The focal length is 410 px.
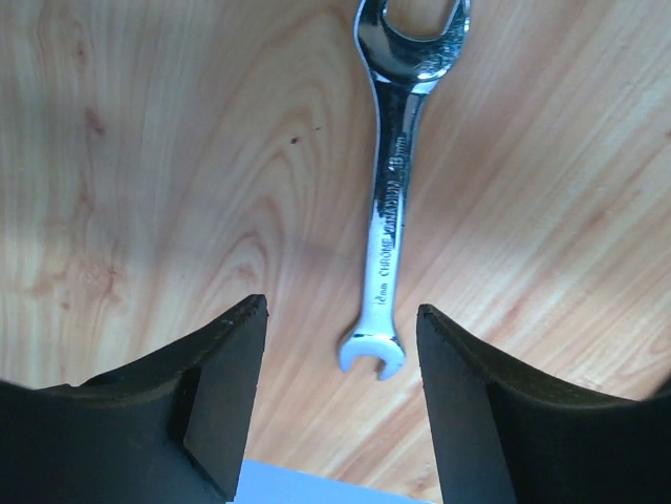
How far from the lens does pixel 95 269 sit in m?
0.176

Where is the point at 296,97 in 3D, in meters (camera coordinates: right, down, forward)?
(-0.015, -0.053, 0.137)

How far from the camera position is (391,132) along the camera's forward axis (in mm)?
142

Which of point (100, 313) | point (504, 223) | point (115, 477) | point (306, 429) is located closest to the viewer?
point (115, 477)

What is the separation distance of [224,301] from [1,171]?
0.318 feet

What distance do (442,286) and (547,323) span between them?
0.059m

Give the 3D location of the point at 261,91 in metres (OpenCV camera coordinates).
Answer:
(-0.027, -0.055, 0.137)

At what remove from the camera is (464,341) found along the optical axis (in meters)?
0.102

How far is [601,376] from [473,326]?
8.5cm

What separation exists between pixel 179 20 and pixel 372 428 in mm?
220

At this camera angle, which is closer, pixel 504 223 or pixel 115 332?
pixel 504 223

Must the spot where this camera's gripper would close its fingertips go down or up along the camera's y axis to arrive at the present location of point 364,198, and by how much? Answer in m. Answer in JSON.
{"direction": "up", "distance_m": 0.040}

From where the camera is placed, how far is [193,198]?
158 millimetres

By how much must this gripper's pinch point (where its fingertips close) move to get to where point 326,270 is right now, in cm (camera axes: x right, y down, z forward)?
(-0.6, -1.2, 2.8)

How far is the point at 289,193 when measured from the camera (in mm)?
157

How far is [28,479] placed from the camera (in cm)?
4.3

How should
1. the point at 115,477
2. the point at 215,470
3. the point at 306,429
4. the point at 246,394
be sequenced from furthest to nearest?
1. the point at 306,429
2. the point at 246,394
3. the point at 215,470
4. the point at 115,477

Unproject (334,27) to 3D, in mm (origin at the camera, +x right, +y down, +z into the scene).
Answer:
(-2, -71, 126)

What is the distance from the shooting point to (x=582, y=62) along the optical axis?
0.432 ft

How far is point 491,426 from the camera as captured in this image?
0.234ft

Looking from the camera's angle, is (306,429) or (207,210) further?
(306,429)

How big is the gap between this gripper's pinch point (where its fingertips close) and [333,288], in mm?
34

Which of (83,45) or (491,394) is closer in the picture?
(491,394)

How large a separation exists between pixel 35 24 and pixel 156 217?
0.071 meters

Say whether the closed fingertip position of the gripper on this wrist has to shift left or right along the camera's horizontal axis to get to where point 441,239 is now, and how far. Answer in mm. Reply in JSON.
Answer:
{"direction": "right", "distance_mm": 42}

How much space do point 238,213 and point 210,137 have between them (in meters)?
0.031

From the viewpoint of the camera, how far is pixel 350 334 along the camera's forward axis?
0.639ft
